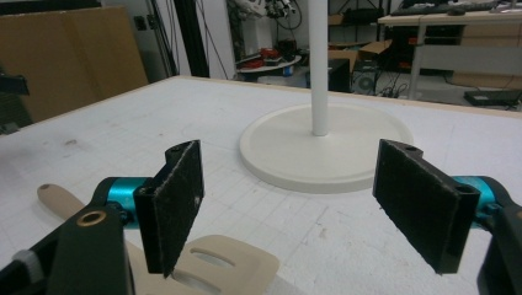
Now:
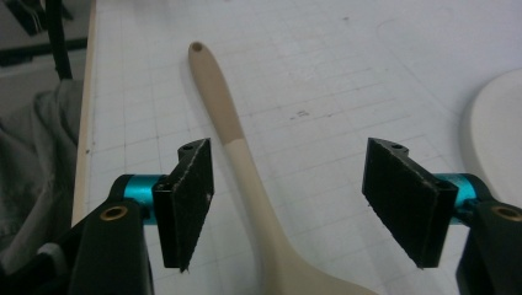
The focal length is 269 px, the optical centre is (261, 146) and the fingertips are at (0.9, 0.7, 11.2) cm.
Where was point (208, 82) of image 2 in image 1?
[60, 200]
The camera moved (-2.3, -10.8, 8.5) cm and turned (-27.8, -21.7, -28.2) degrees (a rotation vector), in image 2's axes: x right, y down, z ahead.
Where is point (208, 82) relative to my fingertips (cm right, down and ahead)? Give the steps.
In image 1: (60, 200)
Lens distortion: small
Without the rotation = (60, 200) rotated by (27.8, 21.7, 28.2) degrees = (205, 1)
Disparity in y = 1 - 82 = -81 px
Pixels from centre = 1 - 146 = -145 px
Depth = (focal length * move down - pixels from centre * move ahead) / disparity = (269 * (-10.8) - (-145) * 8.5) / (-81) = (-2905.2 - (-1232.5)) / (-81) = -1672.7 / (-81) = 20.7 cm
Right of the camera = (x - centre x) * depth / focal length = (208 - 261) * 20.7 / 269 = -4.1 cm
Down from the camera = (y - centre y) * depth / focal length = (82 - 146) * 20.7 / 269 = -4.9 cm
From the fingertips = (right, down, depth) - fingertips = (-4.1, -4.9, 20.7) - (0.9, 0.7, 11.2) = (-5.0, -5.6, 9.5) cm
Between the fingers? no
